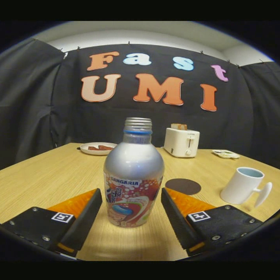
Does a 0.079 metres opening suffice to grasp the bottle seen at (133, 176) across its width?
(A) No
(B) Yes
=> B
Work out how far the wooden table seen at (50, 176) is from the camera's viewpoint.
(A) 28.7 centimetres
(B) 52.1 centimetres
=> A
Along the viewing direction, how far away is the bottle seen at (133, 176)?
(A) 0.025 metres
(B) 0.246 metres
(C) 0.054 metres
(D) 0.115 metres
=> D
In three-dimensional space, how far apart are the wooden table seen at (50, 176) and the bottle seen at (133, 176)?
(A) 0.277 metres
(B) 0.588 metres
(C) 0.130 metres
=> A
